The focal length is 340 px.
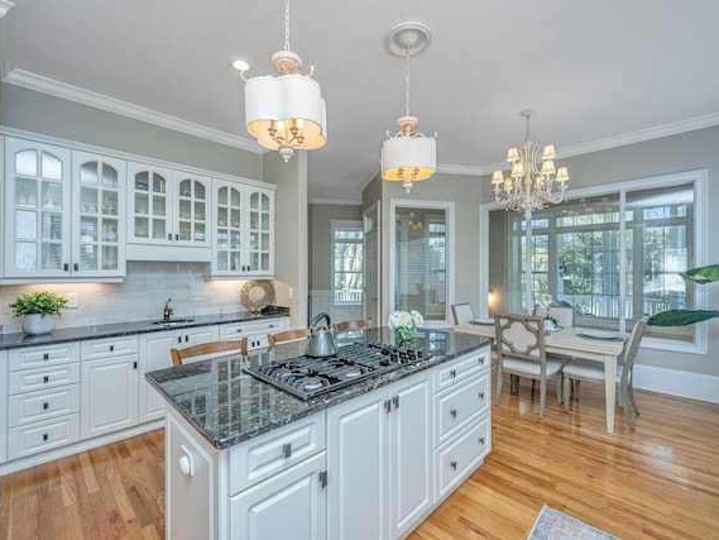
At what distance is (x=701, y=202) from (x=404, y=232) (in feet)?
10.8

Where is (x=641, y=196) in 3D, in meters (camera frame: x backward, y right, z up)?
(-4.15, 3.43, 0.89)

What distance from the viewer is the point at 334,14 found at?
6.64 ft

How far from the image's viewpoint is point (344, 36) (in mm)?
2218

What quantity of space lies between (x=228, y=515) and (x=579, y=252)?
5.00 metres

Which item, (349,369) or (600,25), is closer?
(349,369)

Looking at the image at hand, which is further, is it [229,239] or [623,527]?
[229,239]

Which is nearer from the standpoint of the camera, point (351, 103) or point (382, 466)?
point (382, 466)

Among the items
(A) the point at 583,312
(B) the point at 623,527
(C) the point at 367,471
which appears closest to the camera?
(C) the point at 367,471

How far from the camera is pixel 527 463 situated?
250cm

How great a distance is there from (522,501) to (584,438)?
1162mm

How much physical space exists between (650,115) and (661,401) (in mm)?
2978

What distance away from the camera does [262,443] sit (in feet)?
3.75

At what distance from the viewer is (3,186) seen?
242 cm

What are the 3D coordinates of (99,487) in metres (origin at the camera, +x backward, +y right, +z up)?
(-2.20, -1.68, -1.40)

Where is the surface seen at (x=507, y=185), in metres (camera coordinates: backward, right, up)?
(-3.42, 1.48, 0.85)

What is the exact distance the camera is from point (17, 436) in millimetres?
2344

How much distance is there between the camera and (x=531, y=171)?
11.3ft

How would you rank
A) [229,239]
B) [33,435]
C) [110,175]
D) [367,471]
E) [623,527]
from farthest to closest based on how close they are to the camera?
[229,239] > [110,175] > [33,435] > [623,527] > [367,471]

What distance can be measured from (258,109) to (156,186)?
92.2 inches

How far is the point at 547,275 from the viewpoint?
4876 millimetres

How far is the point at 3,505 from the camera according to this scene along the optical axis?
2.03 m

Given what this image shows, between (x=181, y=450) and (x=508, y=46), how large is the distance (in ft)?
9.82
